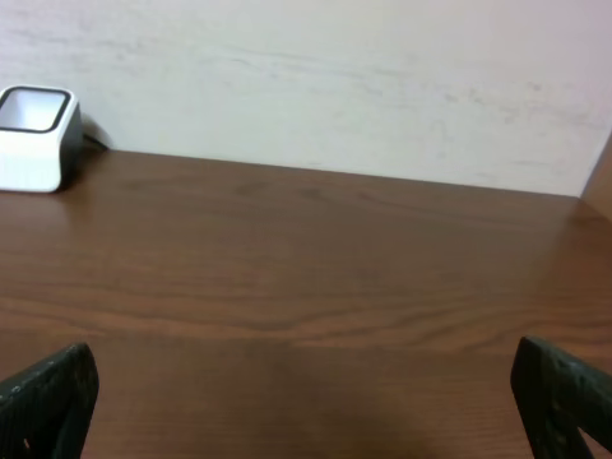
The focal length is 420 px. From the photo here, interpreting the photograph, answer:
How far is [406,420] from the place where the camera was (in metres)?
0.28

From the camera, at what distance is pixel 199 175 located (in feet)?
1.82

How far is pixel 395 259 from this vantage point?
445 mm

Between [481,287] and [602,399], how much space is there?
378 mm

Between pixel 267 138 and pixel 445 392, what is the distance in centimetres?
41.2

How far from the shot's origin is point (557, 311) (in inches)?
15.98

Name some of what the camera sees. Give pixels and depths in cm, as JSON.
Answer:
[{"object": "pale wall", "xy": [338, 77], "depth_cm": 55.6}]

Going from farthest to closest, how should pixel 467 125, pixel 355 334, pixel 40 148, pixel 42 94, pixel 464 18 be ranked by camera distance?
pixel 467 125 > pixel 464 18 > pixel 42 94 > pixel 40 148 > pixel 355 334

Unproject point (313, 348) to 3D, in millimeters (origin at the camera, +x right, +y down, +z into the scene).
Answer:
(5, 93, 322)

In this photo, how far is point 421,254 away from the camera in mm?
462

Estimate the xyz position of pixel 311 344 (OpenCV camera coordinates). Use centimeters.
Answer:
(0.4, 9.0, 32.4)

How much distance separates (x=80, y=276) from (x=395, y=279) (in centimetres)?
29.1

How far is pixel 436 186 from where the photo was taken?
2.070ft

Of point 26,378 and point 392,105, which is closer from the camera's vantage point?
point 26,378

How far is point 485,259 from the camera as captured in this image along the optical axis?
47.1 centimetres

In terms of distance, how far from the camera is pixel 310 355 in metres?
0.32

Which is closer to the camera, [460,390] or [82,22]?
[460,390]

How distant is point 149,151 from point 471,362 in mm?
492
